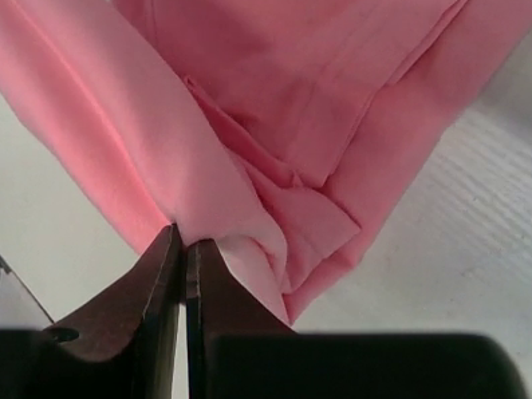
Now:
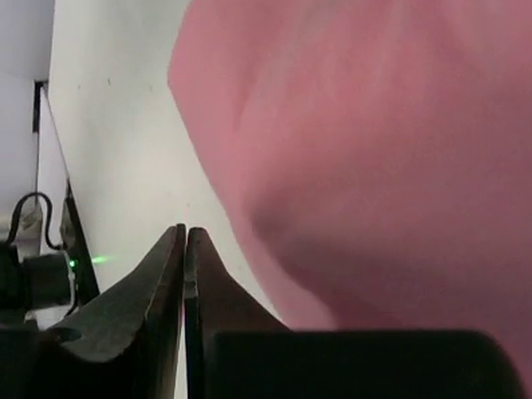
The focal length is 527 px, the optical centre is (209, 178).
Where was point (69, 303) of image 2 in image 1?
out of view
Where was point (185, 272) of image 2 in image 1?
on the gripper
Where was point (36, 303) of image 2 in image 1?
out of view
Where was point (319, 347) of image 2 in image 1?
on the gripper
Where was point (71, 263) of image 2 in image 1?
out of view
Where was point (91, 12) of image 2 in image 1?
out of view
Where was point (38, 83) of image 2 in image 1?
out of view
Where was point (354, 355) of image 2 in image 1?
on the gripper
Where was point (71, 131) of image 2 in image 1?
out of view
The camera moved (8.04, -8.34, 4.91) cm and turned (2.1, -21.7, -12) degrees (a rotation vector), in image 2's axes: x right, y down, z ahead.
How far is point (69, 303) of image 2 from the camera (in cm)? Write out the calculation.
Same point in image 1: out of view, so can't triangulate
Estimated depth ≈ 59.1 cm
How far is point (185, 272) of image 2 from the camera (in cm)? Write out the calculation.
Same point in image 1: it moves with the camera, so can't triangulate
Estimated depth ≈ 11.5 cm
